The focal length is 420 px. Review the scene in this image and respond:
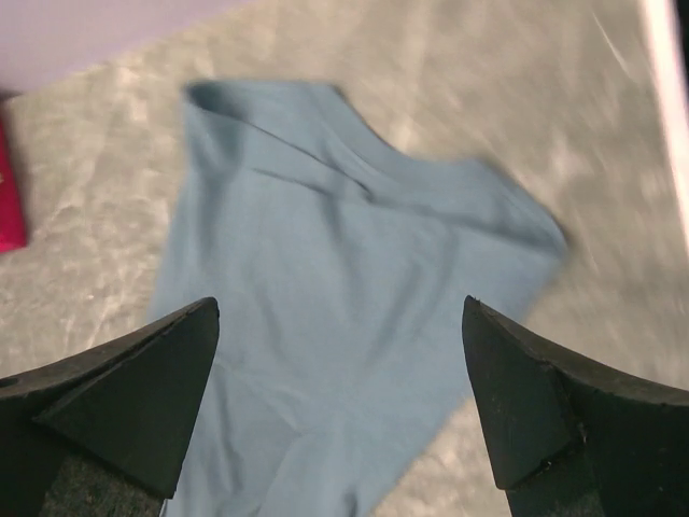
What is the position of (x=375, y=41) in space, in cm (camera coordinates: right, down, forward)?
(1.8, -17.4, 34.1)

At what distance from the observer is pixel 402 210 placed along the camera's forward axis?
33.8 cm

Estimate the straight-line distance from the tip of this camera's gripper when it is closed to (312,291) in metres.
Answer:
0.230

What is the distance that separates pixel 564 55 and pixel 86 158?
51.3cm

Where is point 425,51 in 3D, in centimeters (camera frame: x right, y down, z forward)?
(5.6, -15.8, 32.3)

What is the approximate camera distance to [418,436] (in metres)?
0.341

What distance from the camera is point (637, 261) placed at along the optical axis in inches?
10.69

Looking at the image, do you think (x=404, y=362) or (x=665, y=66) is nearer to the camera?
(x=665, y=66)

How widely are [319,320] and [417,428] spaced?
121 millimetres

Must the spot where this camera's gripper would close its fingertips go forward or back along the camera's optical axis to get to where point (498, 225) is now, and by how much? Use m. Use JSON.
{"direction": "forward", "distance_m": 0.158}

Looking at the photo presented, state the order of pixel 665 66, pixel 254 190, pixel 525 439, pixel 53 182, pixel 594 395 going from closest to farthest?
pixel 594 395 → pixel 525 439 → pixel 665 66 → pixel 254 190 → pixel 53 182

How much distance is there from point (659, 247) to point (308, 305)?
0.265 meters

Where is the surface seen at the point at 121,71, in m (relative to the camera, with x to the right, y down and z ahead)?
(-0.260, -0.207, 0.470)

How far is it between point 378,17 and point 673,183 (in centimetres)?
24.4

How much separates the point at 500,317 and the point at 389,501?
30.1 cm

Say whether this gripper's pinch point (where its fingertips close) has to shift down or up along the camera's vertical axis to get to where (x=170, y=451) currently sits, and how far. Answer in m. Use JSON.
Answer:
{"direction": "down", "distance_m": 0.034}

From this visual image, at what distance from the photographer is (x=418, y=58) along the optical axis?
0.326 m

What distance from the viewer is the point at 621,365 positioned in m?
0.278

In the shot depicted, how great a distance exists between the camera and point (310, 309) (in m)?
0.378

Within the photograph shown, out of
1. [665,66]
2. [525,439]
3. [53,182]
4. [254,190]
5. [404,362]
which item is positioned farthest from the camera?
[53,182]

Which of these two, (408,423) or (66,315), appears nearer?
(408,423)

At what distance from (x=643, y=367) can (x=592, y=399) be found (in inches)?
10.25

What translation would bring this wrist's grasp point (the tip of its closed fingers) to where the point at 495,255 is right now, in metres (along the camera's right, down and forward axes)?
(0.110, -0.019, 0.160)

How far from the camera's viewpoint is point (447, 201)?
32.2 cm

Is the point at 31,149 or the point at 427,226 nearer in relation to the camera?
the point at 427,226

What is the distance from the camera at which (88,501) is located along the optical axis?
8.0 cm

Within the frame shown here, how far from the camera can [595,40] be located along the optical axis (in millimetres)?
275
